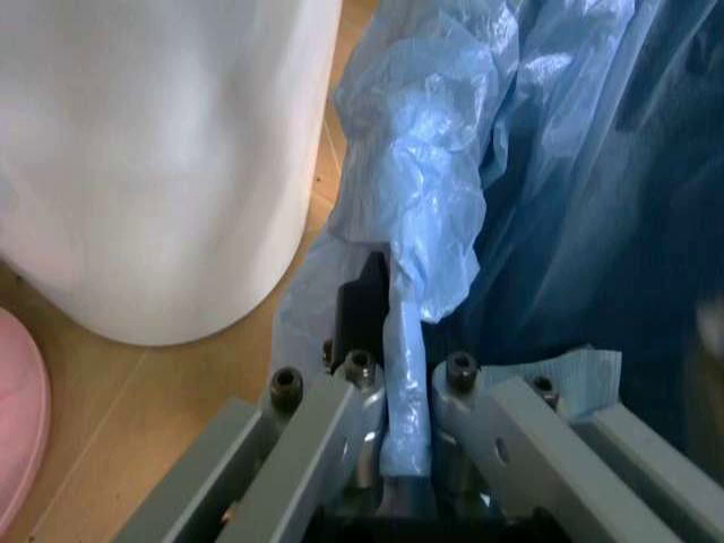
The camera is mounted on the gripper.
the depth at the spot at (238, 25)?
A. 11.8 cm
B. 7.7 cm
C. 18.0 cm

C

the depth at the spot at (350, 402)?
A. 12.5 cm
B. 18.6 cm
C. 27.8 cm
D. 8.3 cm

D

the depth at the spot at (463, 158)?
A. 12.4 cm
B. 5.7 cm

A

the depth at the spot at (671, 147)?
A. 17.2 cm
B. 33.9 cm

A

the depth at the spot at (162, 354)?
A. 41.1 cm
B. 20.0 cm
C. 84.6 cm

A

